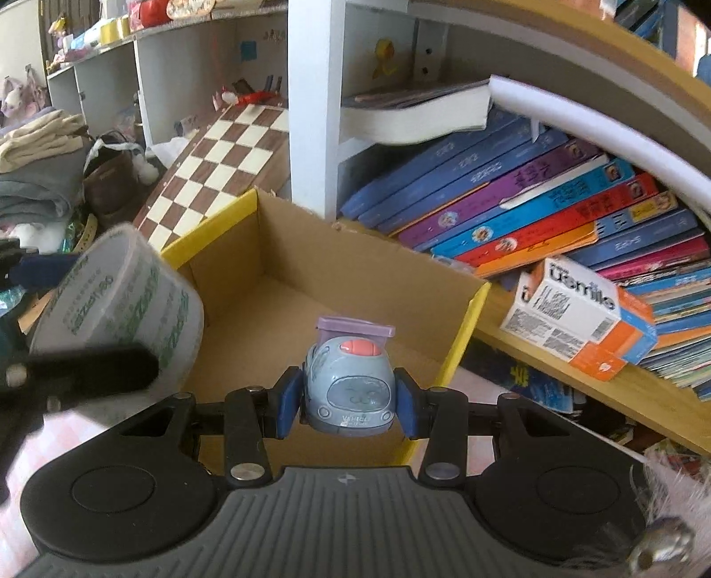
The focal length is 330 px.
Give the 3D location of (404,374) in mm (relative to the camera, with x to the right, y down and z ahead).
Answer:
(23, 30, 124)

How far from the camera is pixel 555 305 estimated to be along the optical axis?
0.823 feet

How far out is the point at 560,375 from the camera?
10.89 inches

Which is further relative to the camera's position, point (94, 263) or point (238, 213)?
point (238, 213)

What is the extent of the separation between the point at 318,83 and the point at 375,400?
8.68 inches

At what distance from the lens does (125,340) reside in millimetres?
88

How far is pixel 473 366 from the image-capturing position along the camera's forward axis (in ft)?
1.181

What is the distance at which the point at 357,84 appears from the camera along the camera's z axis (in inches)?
11.68

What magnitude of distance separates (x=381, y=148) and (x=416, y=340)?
0.209 meters

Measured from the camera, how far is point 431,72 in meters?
0.385

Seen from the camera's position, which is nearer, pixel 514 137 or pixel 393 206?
pixel 514 137

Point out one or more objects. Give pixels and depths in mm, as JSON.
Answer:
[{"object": "small grey-blue toy car", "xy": [349, 383], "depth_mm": 116}]

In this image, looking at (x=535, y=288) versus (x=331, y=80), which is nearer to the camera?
(x=331, y=80)

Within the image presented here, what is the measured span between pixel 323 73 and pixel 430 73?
0.911 feet

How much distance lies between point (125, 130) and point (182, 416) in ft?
3.051

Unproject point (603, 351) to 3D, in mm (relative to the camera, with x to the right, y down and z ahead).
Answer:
(248, 54, 245)

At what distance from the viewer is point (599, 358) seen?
0.825 feet

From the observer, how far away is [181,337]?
0.106 m
